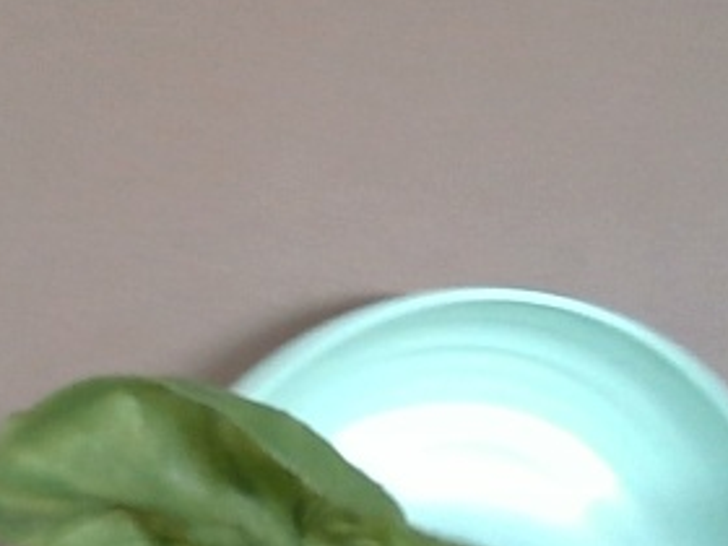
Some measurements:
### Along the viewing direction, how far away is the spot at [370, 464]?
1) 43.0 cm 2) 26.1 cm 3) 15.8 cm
2

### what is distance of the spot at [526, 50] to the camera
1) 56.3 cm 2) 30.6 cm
2

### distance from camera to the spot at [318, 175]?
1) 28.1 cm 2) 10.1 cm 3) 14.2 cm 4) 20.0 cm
1

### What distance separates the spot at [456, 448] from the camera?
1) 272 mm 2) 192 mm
1

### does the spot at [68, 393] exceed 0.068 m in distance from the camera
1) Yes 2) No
1

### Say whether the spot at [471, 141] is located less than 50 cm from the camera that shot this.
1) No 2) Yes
2

